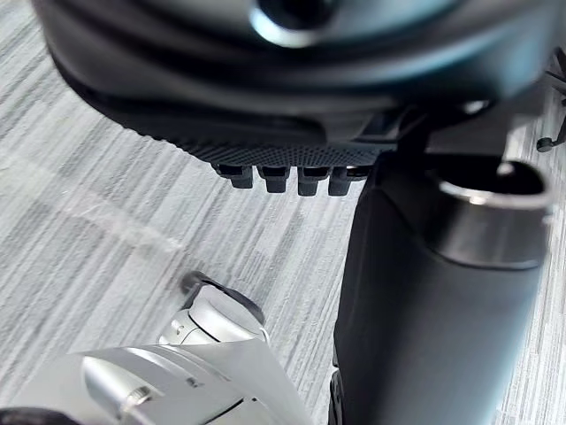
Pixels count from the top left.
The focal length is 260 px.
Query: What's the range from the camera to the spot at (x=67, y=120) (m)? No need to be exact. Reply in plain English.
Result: The camera sees the spot at (x=67, y=120) at a depth of 0.51 m.
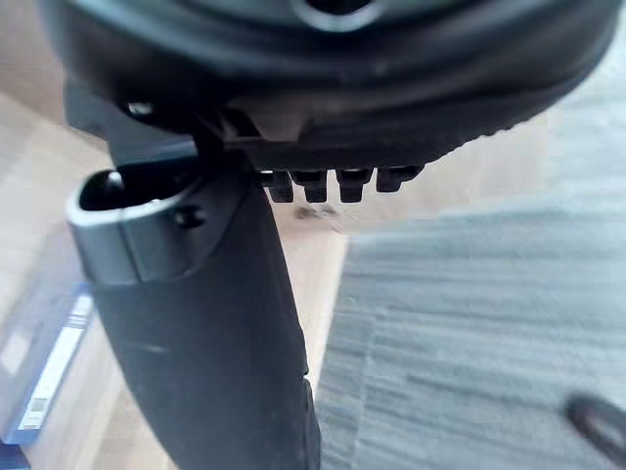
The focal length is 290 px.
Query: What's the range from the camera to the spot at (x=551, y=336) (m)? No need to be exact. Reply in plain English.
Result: The camera sees the spot at (x=551, y=336) at a depth of 0.52 m.
